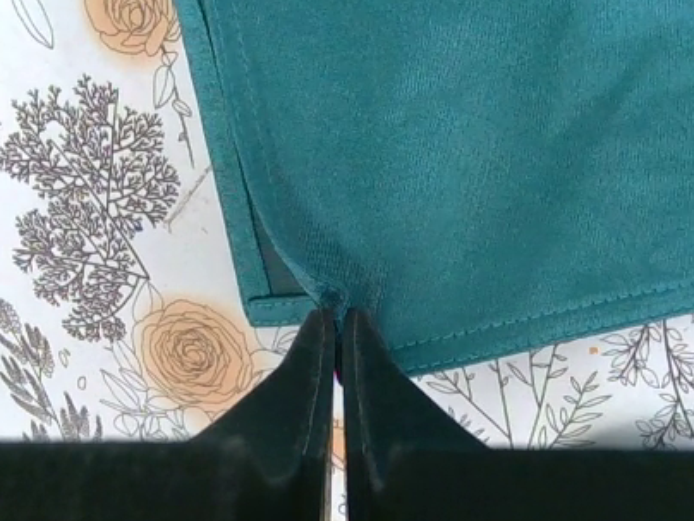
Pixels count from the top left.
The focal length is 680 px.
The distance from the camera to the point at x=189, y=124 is 7.2 inches.
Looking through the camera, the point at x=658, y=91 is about 5.9 inches away.
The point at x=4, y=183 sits 8.1 inches from the camera.
